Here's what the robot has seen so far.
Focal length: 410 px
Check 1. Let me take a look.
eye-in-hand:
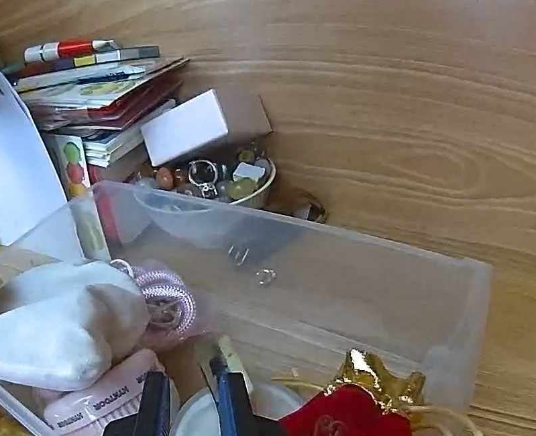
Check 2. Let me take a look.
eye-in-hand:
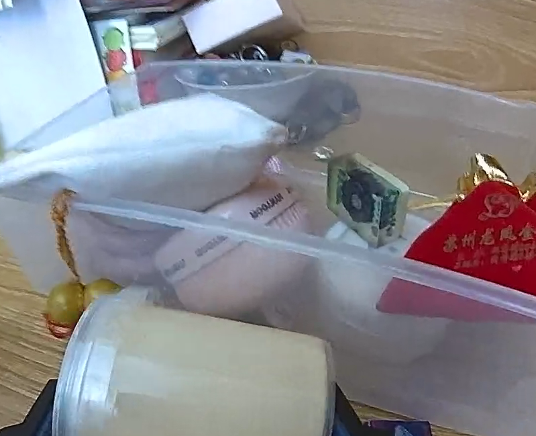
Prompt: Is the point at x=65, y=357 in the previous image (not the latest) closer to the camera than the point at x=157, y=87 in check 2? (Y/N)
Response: Y

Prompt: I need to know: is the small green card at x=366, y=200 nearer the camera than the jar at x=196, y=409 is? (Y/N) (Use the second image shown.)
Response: N

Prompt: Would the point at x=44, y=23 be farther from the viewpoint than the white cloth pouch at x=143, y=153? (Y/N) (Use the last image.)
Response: Y

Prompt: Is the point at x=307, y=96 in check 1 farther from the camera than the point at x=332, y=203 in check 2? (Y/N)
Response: Y

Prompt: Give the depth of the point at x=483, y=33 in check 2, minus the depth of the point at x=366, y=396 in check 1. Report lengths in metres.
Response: 0.157 m

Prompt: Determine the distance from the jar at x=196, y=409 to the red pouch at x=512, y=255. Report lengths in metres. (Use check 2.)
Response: 0.105 m

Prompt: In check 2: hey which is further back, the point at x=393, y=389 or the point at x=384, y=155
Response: the point at x=384, y=155

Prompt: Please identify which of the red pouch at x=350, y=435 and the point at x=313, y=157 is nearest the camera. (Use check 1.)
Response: the red pouch at x=350, y=435

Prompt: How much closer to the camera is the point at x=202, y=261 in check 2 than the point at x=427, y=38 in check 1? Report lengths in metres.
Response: 0.134 m

